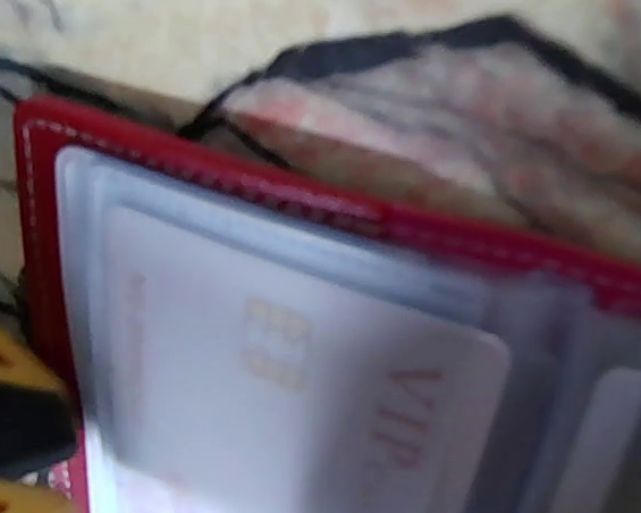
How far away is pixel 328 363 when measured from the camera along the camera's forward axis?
92 millimetres

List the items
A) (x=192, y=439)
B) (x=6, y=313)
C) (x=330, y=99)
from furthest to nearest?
(x=6, y=313) > (x=192, y=439) > (x=330, y=99)

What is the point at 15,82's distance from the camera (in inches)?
4.36

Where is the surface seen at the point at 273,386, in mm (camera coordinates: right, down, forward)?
(-6, 17, 97)

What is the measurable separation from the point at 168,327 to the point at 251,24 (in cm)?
4.2

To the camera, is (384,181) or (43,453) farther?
(43,453)

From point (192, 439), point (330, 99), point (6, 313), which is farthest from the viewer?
point (6, 313)

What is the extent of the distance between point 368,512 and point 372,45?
6.0cm

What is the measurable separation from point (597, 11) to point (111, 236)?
6.8cm

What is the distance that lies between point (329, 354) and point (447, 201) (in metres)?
0.023

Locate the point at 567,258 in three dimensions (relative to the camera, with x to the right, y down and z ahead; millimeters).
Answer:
(27, 1, 80)

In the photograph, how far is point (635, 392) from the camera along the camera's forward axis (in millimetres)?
78

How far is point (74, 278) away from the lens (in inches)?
4.28

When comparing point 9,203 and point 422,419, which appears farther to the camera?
point 9,203

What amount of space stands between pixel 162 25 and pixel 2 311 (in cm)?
6.9

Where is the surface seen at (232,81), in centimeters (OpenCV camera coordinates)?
(-1.1, -2.2, 9.3)

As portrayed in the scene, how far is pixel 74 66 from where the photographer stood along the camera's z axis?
104 mm

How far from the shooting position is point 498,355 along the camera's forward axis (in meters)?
0.083

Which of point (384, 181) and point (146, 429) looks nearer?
point (384, 181)

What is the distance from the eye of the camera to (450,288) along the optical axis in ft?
0.270

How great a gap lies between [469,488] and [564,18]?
57 mm

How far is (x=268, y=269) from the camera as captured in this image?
3.58 inches

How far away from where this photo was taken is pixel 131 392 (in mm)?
112
